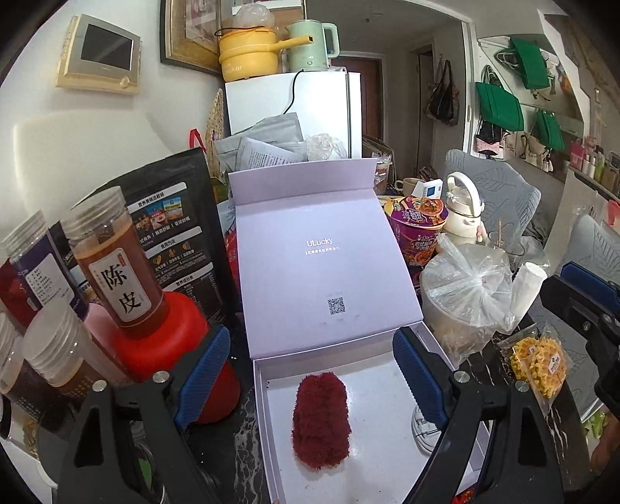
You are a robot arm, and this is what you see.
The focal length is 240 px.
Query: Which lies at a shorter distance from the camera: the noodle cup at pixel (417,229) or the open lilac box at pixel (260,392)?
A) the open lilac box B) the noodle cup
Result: A
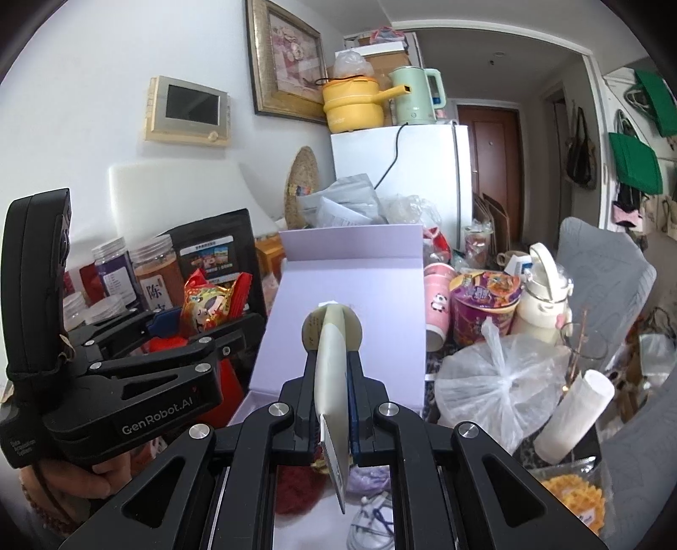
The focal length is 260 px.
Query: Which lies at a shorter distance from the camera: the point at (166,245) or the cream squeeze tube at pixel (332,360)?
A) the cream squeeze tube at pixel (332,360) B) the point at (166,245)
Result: A
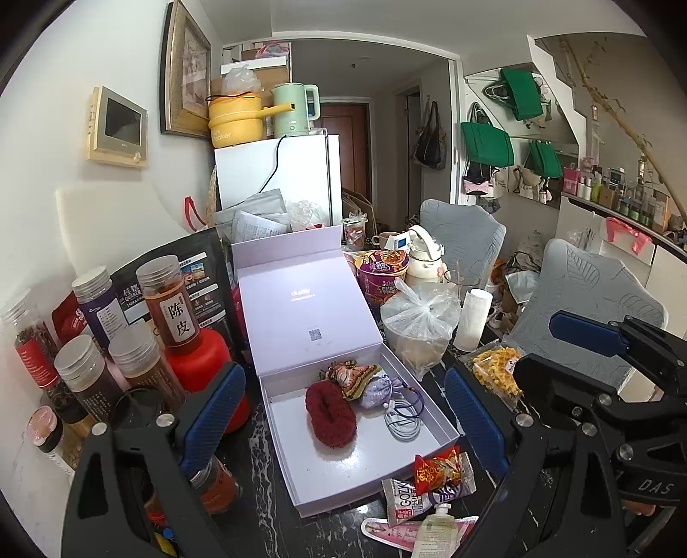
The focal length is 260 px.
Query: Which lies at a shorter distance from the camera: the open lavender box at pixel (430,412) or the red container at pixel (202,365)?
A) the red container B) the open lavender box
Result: A
